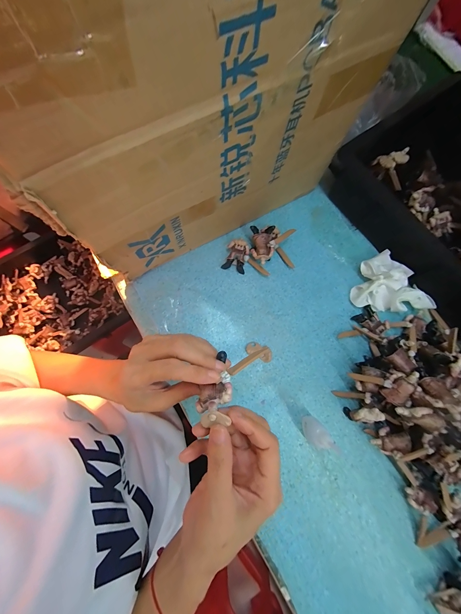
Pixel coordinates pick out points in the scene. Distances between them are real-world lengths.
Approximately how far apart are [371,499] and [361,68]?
52.3cm

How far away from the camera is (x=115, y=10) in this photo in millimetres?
117

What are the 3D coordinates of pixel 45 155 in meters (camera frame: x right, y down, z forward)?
(-0.122, -0.100, 0.155)

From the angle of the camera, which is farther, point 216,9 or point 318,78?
point 318,78

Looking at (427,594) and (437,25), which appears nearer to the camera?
(427,594)

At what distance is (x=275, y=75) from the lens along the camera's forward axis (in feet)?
0.608

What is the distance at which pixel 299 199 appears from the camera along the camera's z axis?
1.407 feet

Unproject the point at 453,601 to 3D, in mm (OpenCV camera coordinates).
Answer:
(283, 375, 298)

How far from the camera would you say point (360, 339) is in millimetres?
379

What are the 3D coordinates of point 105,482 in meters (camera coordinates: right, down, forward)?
(-0.122, 0.172, 0.229)

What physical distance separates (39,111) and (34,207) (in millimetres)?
64

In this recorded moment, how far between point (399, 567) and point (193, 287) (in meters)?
0.487

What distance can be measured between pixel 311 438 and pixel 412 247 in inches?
13.63

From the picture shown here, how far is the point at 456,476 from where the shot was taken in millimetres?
295

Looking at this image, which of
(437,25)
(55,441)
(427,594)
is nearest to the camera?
(55,441)

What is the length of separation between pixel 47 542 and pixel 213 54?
1.139ft

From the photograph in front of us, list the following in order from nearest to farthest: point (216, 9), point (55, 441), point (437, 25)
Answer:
point (216, 9), point (55, 441), point (437, 25)

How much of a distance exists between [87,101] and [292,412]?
1.304 ft

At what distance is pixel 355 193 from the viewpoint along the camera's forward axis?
1.303 feet

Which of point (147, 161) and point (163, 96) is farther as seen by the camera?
point (147, 161)

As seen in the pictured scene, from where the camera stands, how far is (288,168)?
12.52 inches

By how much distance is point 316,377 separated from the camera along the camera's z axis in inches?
14.41

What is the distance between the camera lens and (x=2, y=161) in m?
0.145
